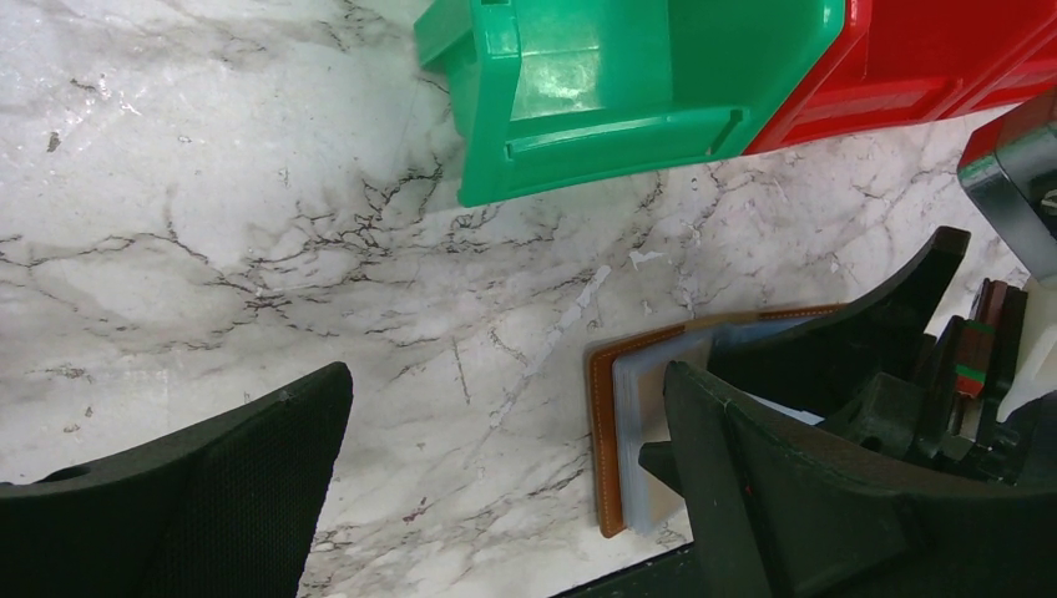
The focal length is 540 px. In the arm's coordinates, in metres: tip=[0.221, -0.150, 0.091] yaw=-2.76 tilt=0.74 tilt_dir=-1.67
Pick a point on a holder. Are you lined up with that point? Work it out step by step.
Holder: at (606, 436)
Where the gripper would land, going straight down: (437, 307)
Error right in the picture ≈ 0.078 m
Error up in the picture ≈ -0.070 m
Picture right, in the arm's axes = (cos(yaw), sin(yaw)) = (cos(-2.76), sin(-2.76)) = (-0.928, -0.372)
Picture up, in the arm's axes = (-sin(yaw), cos(yaw)) = (0.372, -0.928)
Move = error right · picture right + error up · picture up = 0.078 · (-0.928, -0.372) + (-0.070) · (0.372, -0.928) = (-0.098, 0.036) m
Goal = tip + move = (0.221, -0.150) + (-0.098, 0.036) = (0.123, -0.114) m
Distance to move = √((-0.098)² + 0.036²) = 0.104 m
Lined up (within 0.02 m)? 0.104 ≥ 0.02, so no
